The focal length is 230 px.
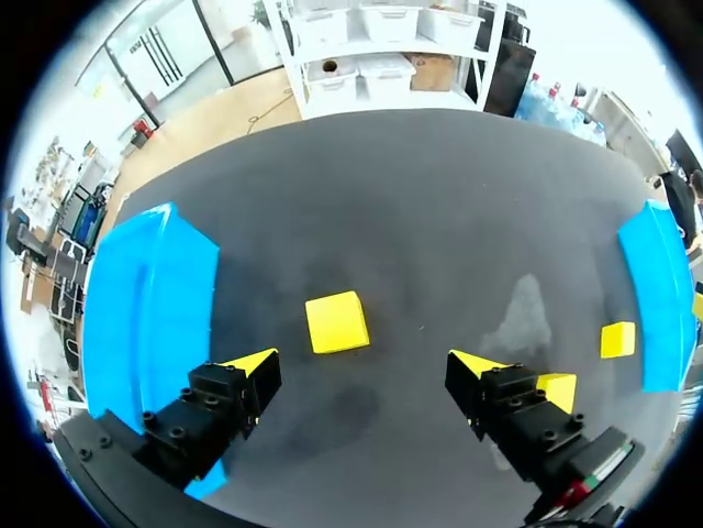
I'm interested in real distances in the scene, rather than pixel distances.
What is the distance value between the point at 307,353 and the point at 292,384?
25mm

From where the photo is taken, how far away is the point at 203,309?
151 mm

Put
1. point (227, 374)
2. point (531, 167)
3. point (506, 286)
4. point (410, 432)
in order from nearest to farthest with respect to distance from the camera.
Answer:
point (227, 374), point (410, 432), point (506, 286), point (531, 167)

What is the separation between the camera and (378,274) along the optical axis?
16.1 cm

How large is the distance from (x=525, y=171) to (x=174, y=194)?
1.396 ft

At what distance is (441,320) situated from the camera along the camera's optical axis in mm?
147

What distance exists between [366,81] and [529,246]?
129.8 centimetres

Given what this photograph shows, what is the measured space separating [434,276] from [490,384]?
0.099 m

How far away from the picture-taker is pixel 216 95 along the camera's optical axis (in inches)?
72.45

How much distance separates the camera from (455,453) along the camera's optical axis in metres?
0.113

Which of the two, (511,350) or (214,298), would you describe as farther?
(214,298)

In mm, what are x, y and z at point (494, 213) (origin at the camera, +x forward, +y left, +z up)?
(171, -113, 47)

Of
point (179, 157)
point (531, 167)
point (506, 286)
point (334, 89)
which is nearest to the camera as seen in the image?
point (506, 286)

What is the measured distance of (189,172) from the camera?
229mm

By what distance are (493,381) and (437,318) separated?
83 mm

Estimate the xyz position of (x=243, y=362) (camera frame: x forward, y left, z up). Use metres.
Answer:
(0.086, 0.052, -0.041)

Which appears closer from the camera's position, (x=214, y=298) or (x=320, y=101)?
(x=214, y=298)

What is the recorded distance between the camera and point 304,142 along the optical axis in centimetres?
21.5

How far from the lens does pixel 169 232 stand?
11.3cm

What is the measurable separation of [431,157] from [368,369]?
0.189 m

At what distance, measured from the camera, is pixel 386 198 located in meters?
0.182

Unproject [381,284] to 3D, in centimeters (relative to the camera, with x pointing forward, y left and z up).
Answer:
(15.9, -1.3, -1.1)

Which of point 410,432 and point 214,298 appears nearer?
point 410,432
